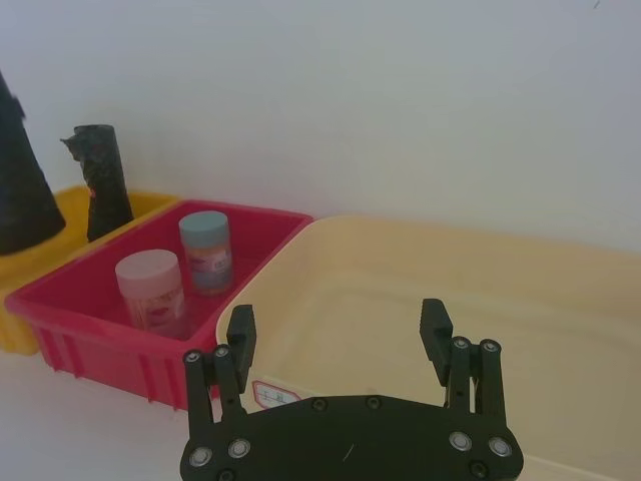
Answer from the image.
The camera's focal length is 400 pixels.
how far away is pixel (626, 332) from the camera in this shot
about 36.2 centimeters
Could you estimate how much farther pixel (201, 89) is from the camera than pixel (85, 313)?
about 7.8 centimeters
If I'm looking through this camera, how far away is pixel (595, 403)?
about 30.1 centimeters
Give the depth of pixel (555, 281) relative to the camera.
about 38.2 centimeters
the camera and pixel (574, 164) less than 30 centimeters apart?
nope
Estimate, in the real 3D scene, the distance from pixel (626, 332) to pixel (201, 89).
about 49.8 centimeters
